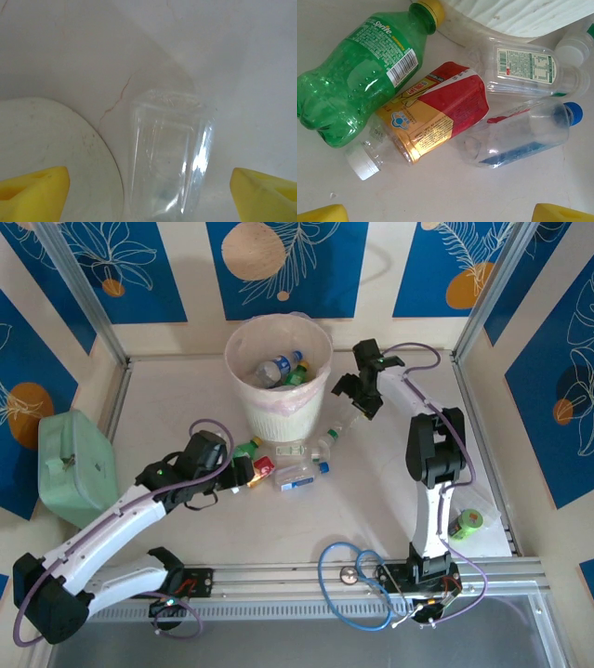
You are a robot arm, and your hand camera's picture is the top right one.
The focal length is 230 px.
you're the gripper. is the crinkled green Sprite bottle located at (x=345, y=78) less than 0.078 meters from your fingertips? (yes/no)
no

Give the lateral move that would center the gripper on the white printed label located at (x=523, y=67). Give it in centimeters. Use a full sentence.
The side-to-side move that centers the gripper on the white printed label located at (x=523, y=67) is 8.3 centimeters right.

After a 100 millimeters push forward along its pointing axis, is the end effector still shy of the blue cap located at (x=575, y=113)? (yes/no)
yes

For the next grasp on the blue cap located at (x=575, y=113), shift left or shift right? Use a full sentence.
Relative to the gripper, the blue cap located at (x=575, y=113) is on the right.

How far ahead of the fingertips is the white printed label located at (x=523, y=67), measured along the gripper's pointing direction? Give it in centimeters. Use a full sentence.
The along-axis distance from the fingertips to the white printed label located at (x=523, y=67) works out to 16.1 centimeters.

